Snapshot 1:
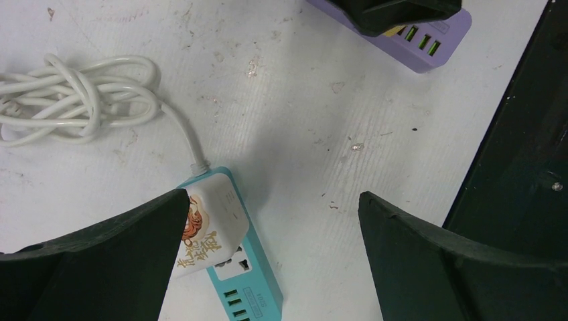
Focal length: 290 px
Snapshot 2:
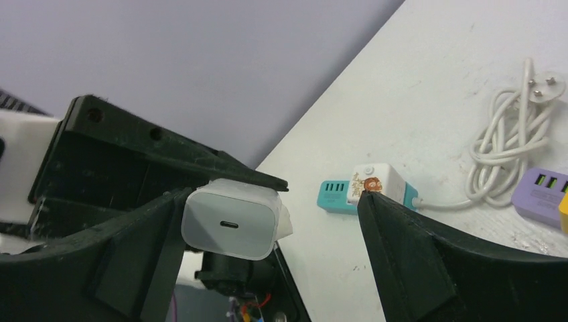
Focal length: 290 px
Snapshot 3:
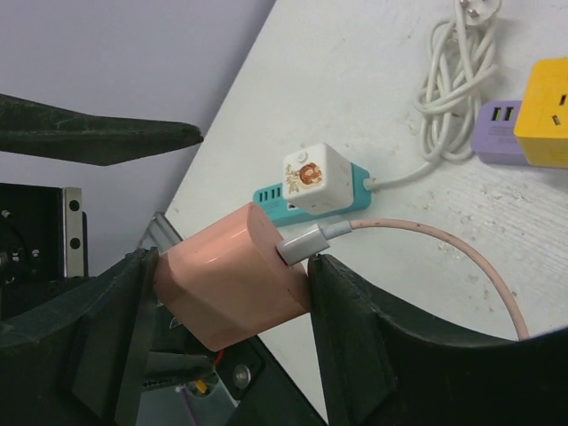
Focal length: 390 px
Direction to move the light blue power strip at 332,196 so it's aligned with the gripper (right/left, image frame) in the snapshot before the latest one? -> left
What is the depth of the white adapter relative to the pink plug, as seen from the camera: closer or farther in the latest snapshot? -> farther
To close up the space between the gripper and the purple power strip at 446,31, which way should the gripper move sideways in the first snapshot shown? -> right
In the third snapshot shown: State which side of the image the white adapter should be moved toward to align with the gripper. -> left
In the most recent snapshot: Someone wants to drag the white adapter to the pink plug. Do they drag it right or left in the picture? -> left
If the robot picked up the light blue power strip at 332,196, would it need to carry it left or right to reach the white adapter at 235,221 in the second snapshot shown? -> left
